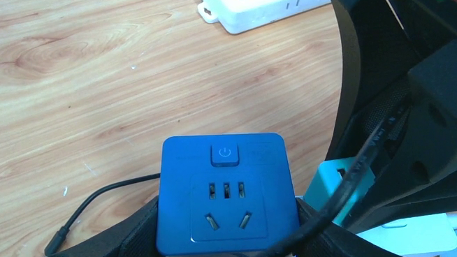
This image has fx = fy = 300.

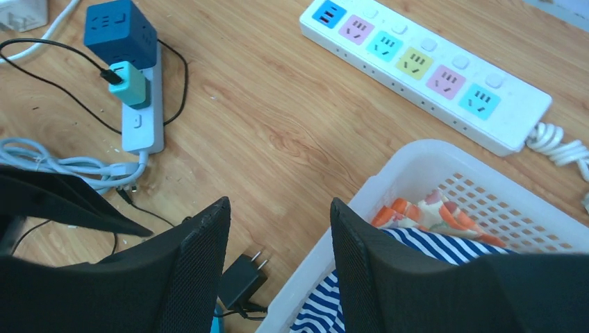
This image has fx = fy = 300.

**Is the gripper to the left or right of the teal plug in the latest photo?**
right

